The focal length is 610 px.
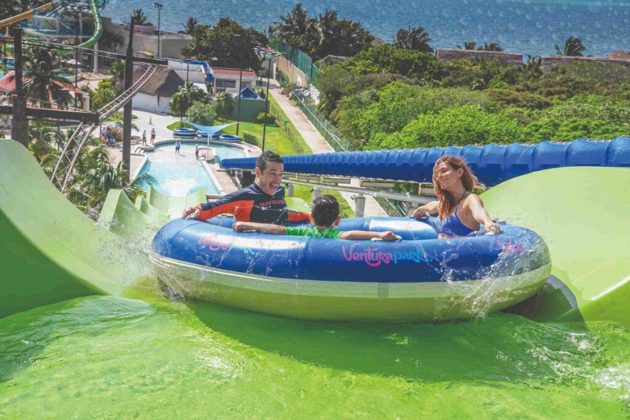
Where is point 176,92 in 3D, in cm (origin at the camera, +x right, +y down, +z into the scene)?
(-1234, -1048, 5400)

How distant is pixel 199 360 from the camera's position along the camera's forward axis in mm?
4977

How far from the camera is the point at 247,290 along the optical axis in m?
5.59

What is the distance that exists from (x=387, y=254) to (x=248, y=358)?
4.83ft

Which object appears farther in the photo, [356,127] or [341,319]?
[356,127]

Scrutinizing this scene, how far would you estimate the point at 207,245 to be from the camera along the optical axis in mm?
5750

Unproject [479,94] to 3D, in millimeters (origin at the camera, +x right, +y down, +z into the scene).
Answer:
(9723, -6815, 35875)

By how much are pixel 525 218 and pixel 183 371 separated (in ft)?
14.5

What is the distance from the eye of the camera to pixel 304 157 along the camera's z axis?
1400cm

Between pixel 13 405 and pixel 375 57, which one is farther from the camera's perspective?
pixel 375 57

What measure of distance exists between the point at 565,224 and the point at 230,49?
63.7 metres

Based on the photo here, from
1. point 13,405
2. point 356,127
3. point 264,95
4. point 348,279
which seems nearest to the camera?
point 13,405

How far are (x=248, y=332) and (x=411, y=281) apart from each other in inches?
60.7

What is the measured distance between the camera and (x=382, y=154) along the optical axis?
11820 millimetres

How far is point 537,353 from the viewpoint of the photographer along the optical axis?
5.12 metres

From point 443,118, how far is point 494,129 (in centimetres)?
219

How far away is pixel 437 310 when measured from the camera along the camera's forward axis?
5.45m

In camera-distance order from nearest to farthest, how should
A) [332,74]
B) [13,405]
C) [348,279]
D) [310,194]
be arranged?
[13,405]
[348,279]
[310,194]
[332,74]

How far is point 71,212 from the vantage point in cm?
769

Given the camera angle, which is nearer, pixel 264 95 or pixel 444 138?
pixel 444 138

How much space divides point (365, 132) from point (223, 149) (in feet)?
41.0

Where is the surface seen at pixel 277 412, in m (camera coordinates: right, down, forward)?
(-0.27, 1.44, 4.32)

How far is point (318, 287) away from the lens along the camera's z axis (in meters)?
5.35
